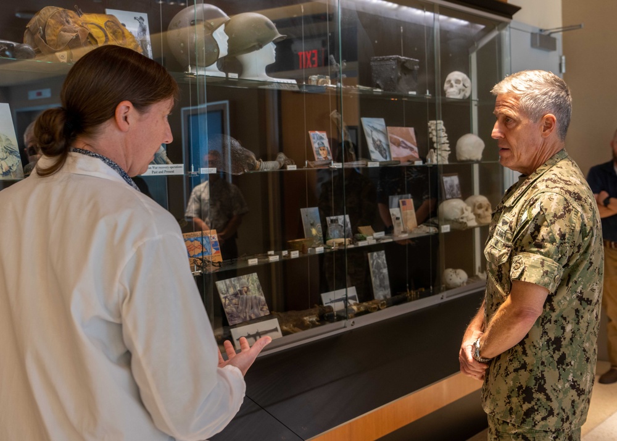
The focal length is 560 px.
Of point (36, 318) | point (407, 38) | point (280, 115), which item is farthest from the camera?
point (407, 38)

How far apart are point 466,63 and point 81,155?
336 centimetres

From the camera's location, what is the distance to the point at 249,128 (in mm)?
2834

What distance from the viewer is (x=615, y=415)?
3.34 meters

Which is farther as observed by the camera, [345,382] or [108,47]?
[345,382]

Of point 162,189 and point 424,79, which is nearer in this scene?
point 162,189

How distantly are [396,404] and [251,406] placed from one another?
597 mm

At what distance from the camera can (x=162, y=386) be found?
0.97 meters

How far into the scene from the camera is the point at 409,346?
2.85m

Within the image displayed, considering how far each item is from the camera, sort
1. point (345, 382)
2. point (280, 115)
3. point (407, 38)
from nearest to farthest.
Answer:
1. point (345, 382)
2. point (280, 115)
3. point (407, 38)

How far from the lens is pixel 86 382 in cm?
98

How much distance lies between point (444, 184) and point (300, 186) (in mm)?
1206

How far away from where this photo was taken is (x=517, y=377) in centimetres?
159

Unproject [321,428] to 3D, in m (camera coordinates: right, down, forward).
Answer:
(0.05, 0.77, 2.05)

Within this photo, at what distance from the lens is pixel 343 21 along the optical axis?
3.16 meters

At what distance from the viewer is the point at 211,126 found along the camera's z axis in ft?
8.56

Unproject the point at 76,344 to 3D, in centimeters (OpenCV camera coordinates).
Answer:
(-41, 22, 97)

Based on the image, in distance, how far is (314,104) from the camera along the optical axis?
3020 millimetres

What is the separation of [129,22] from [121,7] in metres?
0.07

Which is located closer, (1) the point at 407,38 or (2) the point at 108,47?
(2) the point at 108,47

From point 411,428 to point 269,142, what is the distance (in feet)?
5.10

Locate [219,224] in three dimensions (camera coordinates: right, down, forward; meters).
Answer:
(-0.44, 0.02, 2.73)

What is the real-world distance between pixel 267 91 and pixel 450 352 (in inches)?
63.9
